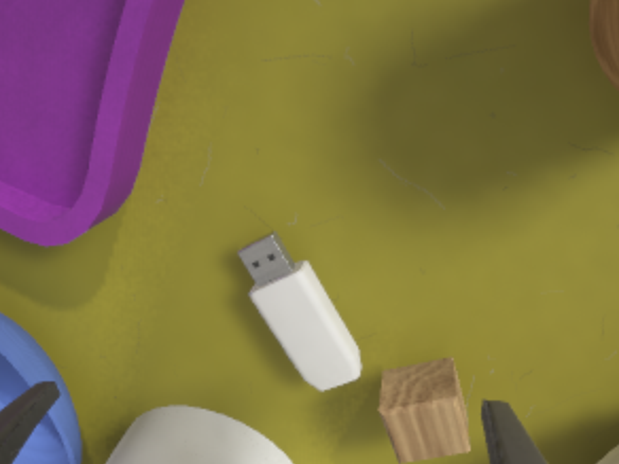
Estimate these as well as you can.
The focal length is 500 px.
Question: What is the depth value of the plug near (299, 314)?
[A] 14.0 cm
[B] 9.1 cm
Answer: [A] 14.0 cm

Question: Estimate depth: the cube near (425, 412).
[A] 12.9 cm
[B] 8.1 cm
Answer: [A] 12.9 cm

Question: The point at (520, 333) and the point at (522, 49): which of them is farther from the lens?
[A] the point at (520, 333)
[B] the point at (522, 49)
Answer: [A] the point at (520, 333)

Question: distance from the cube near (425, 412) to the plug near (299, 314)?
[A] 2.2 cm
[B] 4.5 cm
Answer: [B] 4.5 cm

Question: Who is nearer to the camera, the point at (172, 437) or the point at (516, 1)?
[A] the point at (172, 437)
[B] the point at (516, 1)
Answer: [B] the point at (516, 1)

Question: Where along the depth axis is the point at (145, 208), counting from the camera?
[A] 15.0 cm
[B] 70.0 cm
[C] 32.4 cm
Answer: [A] 15.0 cm

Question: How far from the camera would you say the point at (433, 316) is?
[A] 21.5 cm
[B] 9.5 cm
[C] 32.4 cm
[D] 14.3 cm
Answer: [D] 14.3 cm

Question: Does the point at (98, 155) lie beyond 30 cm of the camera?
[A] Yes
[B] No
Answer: [B] No

